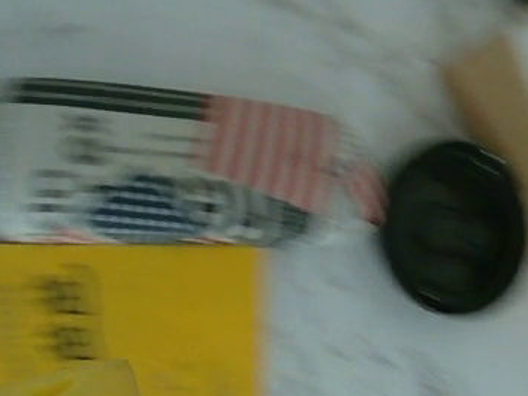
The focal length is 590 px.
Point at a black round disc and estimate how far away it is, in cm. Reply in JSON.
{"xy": [452, 226], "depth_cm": 29.9}
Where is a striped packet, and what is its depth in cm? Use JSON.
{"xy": [157, 162], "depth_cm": 20.6}
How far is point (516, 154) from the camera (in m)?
0.310
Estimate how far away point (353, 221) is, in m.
0.251
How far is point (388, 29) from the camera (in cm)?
32.0
